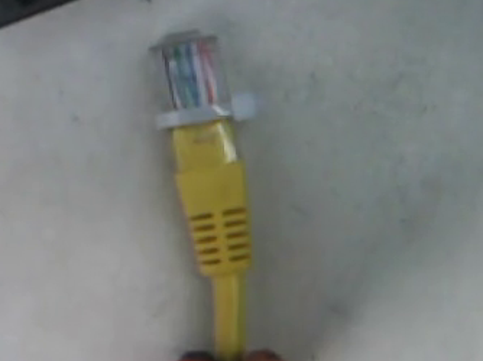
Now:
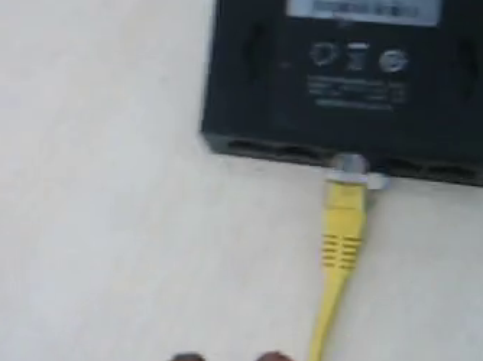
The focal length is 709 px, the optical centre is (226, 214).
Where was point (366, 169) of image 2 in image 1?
moved
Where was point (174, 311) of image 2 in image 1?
out of view
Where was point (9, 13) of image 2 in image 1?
out of view
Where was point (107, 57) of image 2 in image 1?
out of view
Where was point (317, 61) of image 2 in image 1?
out of view
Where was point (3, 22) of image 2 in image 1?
out of view
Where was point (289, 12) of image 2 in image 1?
out of view
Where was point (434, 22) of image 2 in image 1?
out of view
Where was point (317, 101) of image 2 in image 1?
out of view
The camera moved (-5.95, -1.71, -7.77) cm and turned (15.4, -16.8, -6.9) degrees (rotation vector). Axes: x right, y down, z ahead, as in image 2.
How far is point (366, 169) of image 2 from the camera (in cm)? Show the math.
Match in image 1: it moved, so can't triangulate
Depth ≈ 20.0 cm
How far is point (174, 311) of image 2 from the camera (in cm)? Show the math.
Match in image 1: out of view, so can't triangulate
Depth ≈ 21.1 cm
